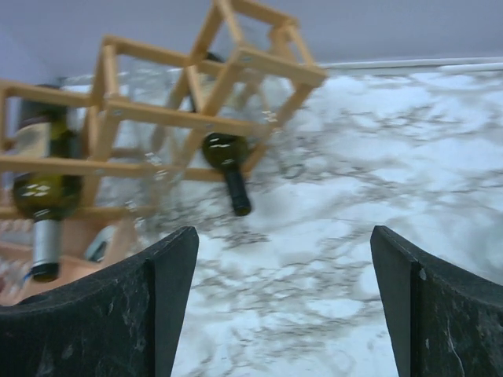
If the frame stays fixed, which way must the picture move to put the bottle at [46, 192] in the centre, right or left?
right
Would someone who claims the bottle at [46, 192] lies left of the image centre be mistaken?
no
